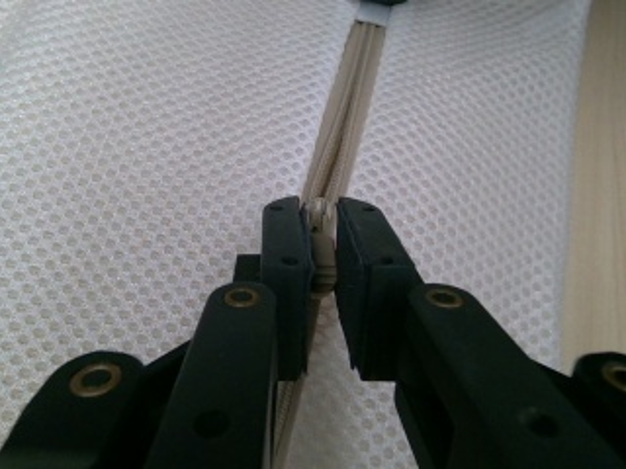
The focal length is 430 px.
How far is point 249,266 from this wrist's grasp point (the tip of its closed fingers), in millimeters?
26

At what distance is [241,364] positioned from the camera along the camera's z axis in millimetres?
57

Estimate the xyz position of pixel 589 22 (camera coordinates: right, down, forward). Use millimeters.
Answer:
(118, -90, 186)

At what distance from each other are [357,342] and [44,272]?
0.091m

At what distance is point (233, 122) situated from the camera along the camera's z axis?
0.462ft

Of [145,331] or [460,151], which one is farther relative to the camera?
[460,151]

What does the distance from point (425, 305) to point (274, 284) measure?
0.087 feet

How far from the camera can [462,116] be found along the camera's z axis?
158mm

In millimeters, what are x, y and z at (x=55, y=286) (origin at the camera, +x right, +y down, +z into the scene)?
(-72, 15, 115)

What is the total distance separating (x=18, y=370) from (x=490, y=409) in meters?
0.115

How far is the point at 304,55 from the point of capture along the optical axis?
0.507ft

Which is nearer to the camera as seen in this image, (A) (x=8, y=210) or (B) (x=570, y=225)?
(A) (x=8, y=210)

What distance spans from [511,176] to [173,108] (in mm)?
120

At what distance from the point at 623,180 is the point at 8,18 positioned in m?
0.226

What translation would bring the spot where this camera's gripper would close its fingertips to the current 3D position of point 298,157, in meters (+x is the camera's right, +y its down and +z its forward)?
(-0.009, -0.028, 0.029)

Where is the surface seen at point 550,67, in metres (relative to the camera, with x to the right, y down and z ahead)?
(0.095, -0.067, 0.174)

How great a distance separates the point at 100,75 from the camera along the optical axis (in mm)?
137

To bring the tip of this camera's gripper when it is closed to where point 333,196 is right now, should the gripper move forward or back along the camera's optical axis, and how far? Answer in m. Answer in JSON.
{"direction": "forward", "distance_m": 0.027}

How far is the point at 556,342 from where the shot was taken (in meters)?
0.138

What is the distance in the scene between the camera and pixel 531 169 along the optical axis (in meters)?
0.157

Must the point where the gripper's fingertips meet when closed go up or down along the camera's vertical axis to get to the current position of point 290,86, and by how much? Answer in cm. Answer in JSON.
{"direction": "up", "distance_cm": 5.4}

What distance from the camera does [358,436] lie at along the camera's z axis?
0.118m

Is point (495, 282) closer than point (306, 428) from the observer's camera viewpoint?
No

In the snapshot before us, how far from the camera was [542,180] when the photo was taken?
0.156m
